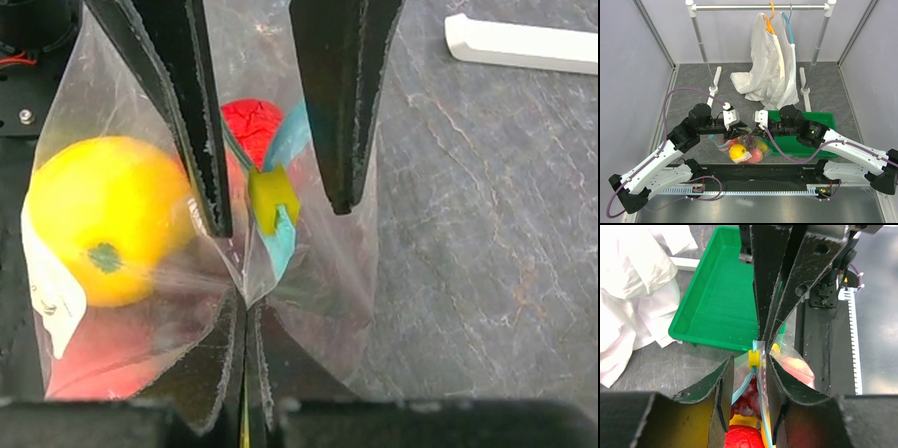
* **the zipper located at <287, 134> to the yellow fruit located at <109, 238> dist:** 107 mm.
* **the zipper located at <287, 134> distance to camera:** 157 mm.
* **closer: the yellow fruit located at <109, 238> or the point at <225, 308>:** The point at <225, 308>.
* **viewer distance to the point at <116, 205>:** 226 mm.
* **camera proximity the point at <405, 414> vs the point at <488, 364>:** The point at <405, 414>.
* **far object the point at <108, 321> vs the point at <41, 104>:** The point at <41, 104>.
* **distance the point at <405, 414> to the point at <41, 104>:** 428 mm.
* **the point at <108, 321> to the point at <488, 364> dist:** 283 mm.
